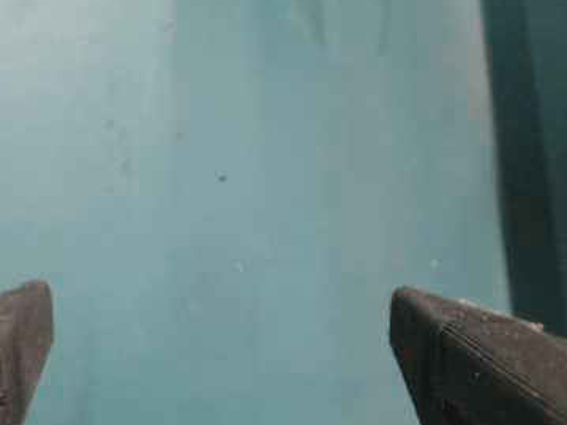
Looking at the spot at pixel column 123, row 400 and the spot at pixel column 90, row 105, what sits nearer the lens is the spot at pixel column 123, row 400.
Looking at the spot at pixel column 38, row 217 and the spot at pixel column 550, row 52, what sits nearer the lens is the spot at pixel column 38, row 217.
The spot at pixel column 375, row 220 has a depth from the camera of 26.7 cm.
